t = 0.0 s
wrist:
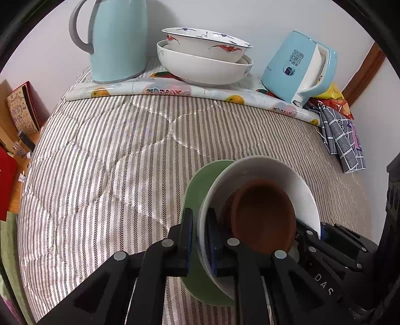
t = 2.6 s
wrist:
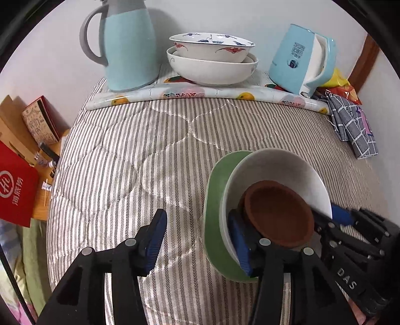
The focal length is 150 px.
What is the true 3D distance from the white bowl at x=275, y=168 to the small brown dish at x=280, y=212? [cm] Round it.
About 5cm.
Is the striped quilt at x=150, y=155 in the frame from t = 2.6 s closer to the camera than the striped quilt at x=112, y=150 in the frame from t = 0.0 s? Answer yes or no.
No.
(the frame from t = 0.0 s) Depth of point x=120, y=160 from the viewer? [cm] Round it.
About 18cm.
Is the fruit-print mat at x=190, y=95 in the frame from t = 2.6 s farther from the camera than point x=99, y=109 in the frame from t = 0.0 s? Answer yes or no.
Yes.
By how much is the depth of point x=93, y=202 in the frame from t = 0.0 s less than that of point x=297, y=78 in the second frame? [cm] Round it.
12cm.
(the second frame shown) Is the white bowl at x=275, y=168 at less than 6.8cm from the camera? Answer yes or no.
No.
